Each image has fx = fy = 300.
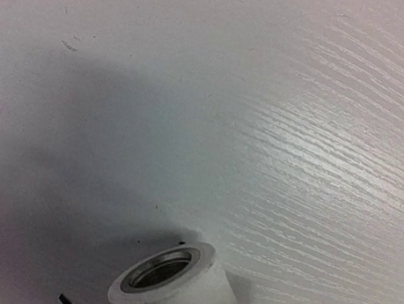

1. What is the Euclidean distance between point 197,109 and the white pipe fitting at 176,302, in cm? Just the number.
6.4
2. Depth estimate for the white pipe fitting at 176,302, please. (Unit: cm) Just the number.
7.2
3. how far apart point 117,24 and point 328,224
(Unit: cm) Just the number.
11.1
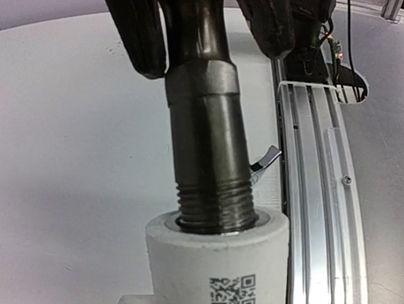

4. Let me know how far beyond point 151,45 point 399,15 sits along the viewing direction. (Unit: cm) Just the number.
51.2
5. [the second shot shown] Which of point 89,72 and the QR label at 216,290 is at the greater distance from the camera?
point 89,72
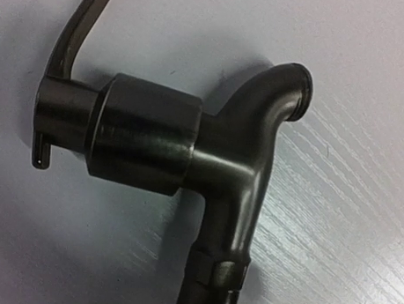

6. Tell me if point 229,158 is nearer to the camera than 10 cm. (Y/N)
Y.
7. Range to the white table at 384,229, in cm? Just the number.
12.0
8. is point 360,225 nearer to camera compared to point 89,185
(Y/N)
N.
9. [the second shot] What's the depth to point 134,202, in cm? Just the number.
36.0
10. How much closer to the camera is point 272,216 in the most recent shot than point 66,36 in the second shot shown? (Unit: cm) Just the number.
48.2
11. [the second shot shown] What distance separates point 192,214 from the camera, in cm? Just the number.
6.8
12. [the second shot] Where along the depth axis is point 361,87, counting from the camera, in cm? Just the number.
44.4
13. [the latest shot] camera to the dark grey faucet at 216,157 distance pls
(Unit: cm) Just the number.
7.6
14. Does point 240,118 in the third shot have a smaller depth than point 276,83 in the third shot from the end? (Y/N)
Y.
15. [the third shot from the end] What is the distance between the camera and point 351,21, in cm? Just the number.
10.2
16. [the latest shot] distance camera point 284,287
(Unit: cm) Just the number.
10.9
